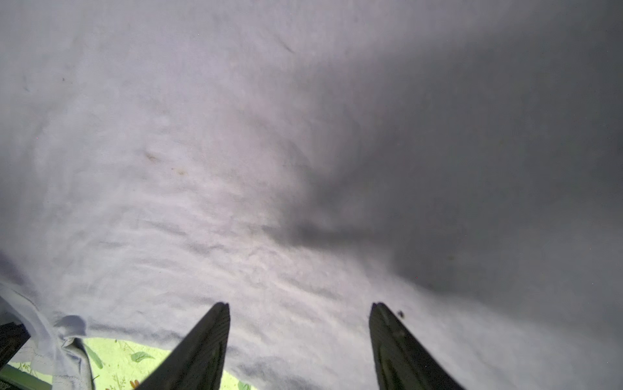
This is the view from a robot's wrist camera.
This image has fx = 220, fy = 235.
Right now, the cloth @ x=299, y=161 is 2.7in from the gripper tips.
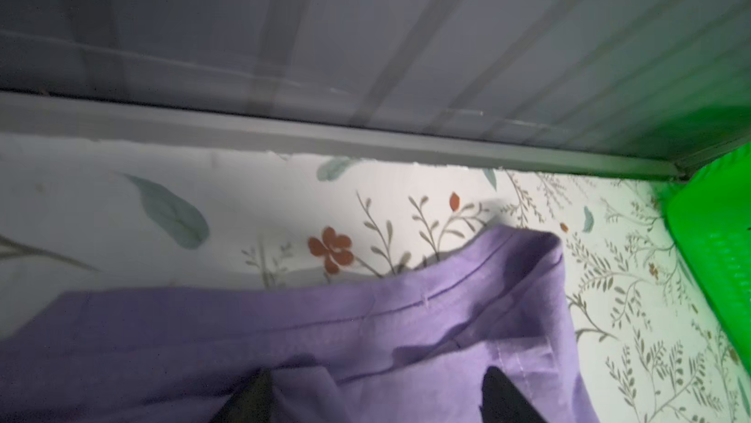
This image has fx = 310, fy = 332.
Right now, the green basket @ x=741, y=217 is 14.4in from the gripper tips.
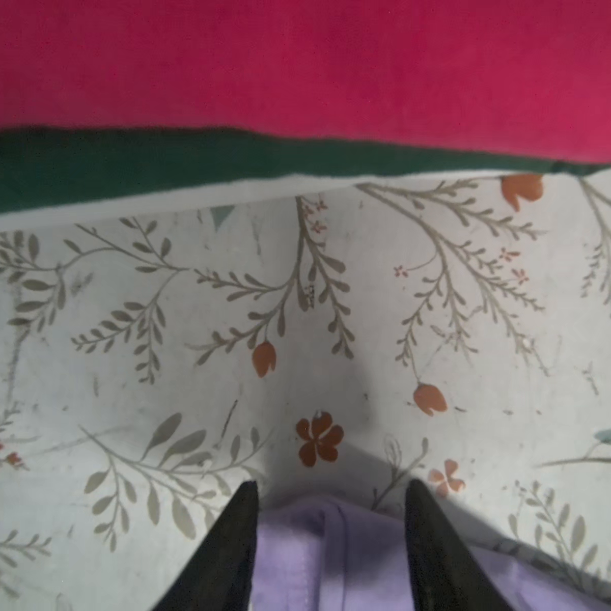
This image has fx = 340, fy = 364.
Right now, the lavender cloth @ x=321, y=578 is 1.2in from the gripper tips.
